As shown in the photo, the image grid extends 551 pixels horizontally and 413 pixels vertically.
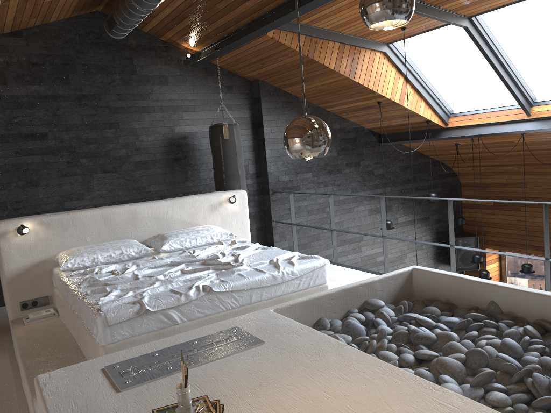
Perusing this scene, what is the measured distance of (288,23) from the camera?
18.9ft

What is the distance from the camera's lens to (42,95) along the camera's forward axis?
226 inches

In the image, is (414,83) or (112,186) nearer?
(112,186)

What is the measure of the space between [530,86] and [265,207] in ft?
13.3

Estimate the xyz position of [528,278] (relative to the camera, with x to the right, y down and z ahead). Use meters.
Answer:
(4.99, 1.45, 9.43)

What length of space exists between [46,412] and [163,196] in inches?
193

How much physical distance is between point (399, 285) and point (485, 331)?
83 centimetres

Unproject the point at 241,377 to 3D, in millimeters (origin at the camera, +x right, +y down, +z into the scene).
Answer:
(-145, 732, 2027)

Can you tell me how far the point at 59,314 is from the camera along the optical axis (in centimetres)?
432

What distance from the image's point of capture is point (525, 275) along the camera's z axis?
9.45 meters

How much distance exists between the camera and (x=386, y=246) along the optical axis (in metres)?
5.56

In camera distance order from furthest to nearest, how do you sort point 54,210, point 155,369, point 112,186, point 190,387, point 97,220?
1. point 112,186
2. point 54,210
3. point 97,220
4. point 155,369
5. point 190,387

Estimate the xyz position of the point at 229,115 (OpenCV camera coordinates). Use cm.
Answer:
(-69, -135, 717)

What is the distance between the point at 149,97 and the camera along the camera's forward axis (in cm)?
648

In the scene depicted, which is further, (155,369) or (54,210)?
(54,210)

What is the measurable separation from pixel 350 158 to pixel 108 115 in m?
4.03

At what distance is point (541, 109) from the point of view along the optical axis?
6.21 metres

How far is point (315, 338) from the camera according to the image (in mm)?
2369

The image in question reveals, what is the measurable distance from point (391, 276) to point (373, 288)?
0.64 feet

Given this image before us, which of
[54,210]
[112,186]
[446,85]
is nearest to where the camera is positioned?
[54,210]

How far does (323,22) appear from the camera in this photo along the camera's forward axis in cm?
582

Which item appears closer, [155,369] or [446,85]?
[155,369]

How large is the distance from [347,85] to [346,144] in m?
1.68
